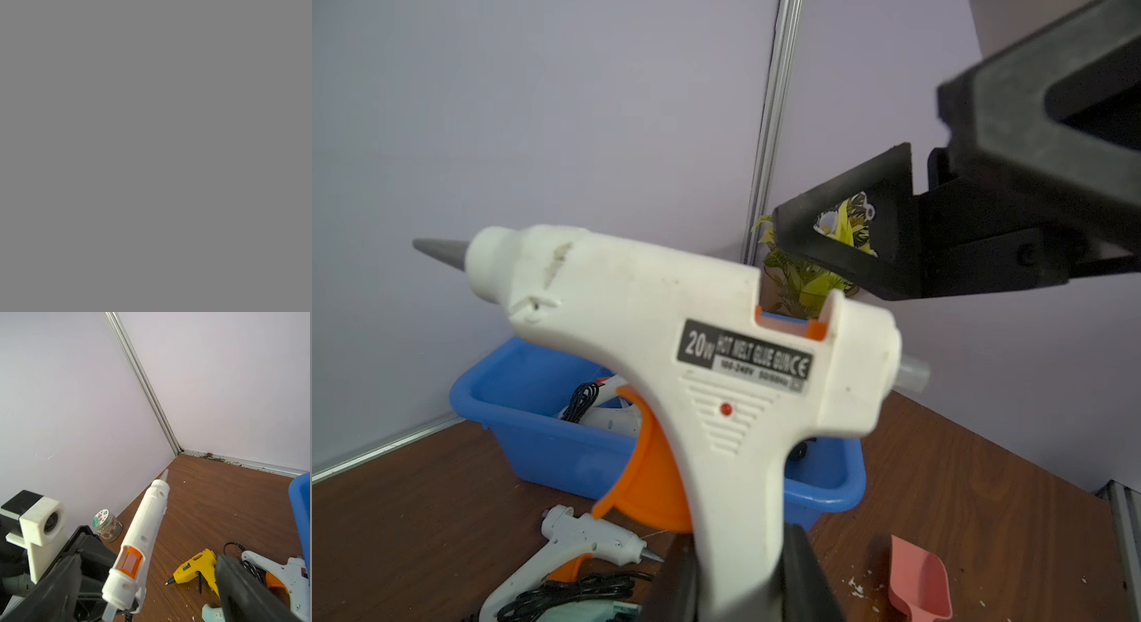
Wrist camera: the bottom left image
How far do I shift left or right to line up with the yellow gun @ [199, 567]? No need to be exact. Don't use digits.
=> thirteen centimetres right
Please report the up or down distance, in the wrist camera image, between the gripper's pointing line and the yellow gun @ [199, 567]. No need to be exact. Don't use digits.
=> twenty-eight centimetres down
How far does the hand have to reach forward to get level with the yellow gun @ [199, 567]? No need to be exact. Don't use digits.
=> twenty centimetres
